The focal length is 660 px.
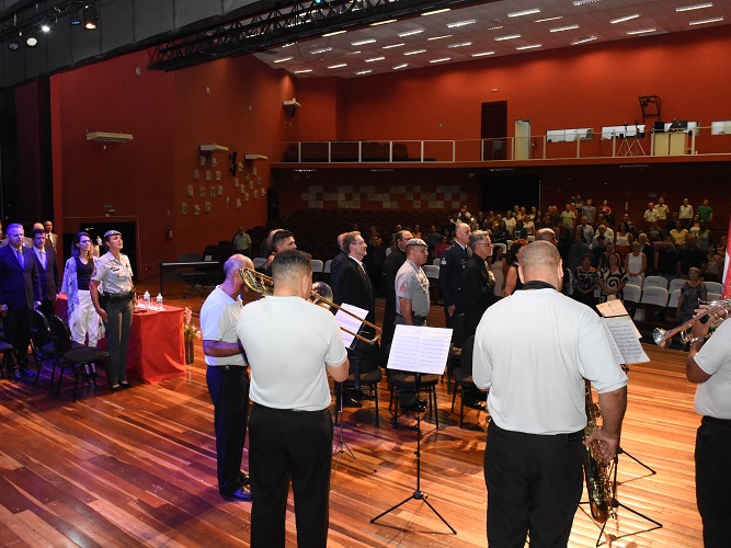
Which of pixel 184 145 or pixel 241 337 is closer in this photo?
pixel 241 337

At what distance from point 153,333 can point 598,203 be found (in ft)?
52.8

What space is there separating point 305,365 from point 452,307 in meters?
3.79

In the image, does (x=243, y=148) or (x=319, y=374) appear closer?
(x=319, y=374)

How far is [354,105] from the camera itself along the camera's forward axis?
24450 mm

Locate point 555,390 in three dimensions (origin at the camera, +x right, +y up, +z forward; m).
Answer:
(0.69, -0.42, 2.42)

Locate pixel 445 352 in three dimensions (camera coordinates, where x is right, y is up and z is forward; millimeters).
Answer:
(479, -470, 3977)

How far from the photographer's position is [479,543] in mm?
3586

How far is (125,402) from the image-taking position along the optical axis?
242 inches

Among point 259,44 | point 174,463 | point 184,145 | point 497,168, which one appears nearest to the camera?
point 174,463

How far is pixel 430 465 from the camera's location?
15.3ft

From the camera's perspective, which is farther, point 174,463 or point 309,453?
point 174,463

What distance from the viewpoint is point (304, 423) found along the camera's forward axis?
2.70 m

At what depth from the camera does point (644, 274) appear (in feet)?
36.6

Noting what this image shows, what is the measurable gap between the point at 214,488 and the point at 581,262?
8.17m

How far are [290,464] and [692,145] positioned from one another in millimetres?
17059

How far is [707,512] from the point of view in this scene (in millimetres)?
2960

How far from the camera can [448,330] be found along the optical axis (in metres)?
4.04

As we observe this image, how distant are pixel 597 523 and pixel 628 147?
1595 cm

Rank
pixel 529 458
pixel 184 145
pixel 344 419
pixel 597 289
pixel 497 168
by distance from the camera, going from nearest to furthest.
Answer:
pixel 529 458 < pixel 344 419 < pixel 597 289 < pixel 184 145 < pixel 497 168

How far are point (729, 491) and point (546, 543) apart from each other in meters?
0.99

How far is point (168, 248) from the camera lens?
16.1m

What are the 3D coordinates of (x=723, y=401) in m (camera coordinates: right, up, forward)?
(1.54, -0.55, 2.87)
